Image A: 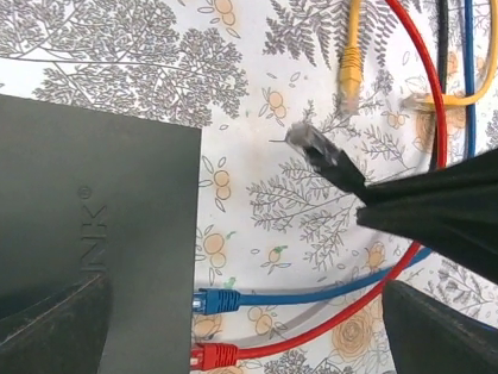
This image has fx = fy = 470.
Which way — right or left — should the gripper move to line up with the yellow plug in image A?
right

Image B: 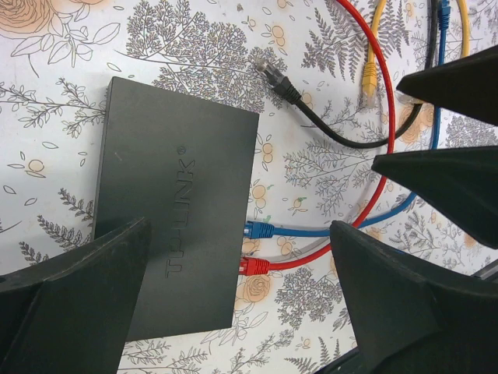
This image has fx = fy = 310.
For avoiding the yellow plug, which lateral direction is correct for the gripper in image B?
left

